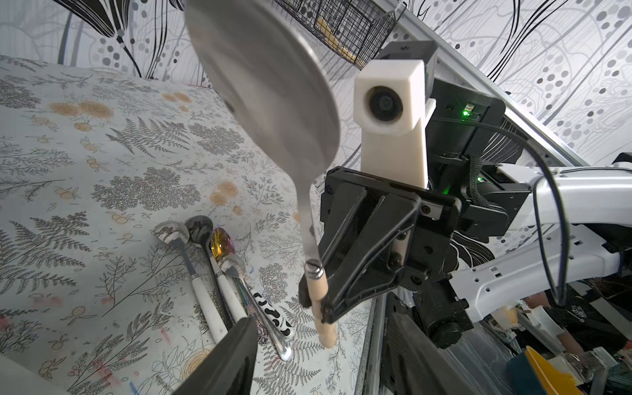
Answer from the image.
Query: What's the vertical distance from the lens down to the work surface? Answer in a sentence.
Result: The camera is 0.288 metres above the work surface.
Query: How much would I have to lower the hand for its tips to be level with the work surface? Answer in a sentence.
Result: The fingertips are 0.211 metres off the work surface.
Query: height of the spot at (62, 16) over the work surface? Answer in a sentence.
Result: Measured up from the work surface, the spot at (62, 16) is at 0.071 metres.
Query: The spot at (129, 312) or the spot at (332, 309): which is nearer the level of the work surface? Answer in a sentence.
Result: Of the spot at (129, 312) and the spot at (332, 309), the spot at (129, 312) is lower.
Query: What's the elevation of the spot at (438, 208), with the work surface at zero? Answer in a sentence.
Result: Measured up from the work surface, the spot at (438, 208) is at 0.263 metres.
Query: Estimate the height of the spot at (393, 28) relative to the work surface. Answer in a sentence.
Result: Relative to the work surface, the height of the spot at (393, 28) is 0.409 metres.
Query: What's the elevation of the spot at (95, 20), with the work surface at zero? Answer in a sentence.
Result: Measured up from the work surface, the spot at (95, 20) is at 0.079 metres.
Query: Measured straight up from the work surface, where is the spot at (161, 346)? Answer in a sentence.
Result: The spot at (161, 346) is 0.000 metres above the work surface.
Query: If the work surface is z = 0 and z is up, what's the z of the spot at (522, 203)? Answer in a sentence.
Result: Relative to the work surface, the height of the spot at (522, 203) is 0.303 metres.
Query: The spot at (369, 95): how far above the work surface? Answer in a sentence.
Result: Measured up from the work surface, the spot at (369, 95) is at 0.285 metres.
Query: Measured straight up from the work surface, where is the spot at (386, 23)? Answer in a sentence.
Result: Relative to the work surface, the height of the spot at (386, 23) is 0.406 metres.
